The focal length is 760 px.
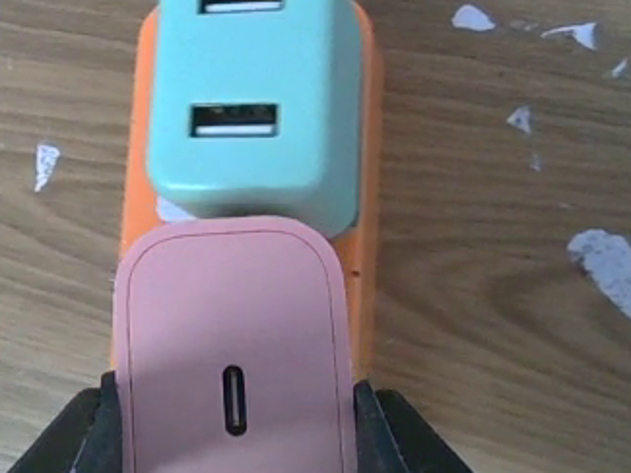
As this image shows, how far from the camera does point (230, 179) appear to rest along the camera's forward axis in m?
0.102

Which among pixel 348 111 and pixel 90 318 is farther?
pixel 90 318

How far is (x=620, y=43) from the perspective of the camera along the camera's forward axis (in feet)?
0.554

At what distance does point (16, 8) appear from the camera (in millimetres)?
194

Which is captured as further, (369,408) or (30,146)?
(30,146)

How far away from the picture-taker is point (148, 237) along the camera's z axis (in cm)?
8.9

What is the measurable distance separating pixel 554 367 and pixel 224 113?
0.099 metres

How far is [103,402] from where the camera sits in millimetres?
84

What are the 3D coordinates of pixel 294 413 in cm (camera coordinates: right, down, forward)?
(-0.3, 2.0, 8.8)

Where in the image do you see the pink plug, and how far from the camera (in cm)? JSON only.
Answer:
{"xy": [235, 425], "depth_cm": 8.7}

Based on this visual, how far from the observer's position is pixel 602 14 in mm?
170

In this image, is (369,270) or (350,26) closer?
(350,26)

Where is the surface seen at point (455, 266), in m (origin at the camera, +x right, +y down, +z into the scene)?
(0.030, 0.006, 0.171)

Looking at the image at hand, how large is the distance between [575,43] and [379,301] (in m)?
0.071

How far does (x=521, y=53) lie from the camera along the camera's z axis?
172 mm

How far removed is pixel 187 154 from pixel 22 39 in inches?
4.56

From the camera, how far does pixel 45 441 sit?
0.075 m

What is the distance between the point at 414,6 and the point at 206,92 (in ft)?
0.292

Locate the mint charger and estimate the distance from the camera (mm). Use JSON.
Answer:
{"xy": [259, 76], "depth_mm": 103}
